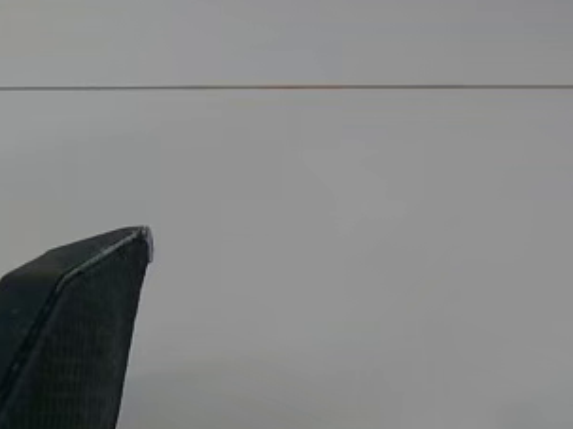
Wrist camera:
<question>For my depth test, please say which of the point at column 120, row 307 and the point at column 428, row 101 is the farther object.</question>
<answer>point at column 428, row 101</answer>
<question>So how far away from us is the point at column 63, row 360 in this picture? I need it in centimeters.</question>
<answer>7.5</answer>
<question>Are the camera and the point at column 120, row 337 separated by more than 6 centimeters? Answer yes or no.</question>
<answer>yes</answer>
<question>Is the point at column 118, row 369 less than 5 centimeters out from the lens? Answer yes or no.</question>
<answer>no</answer>
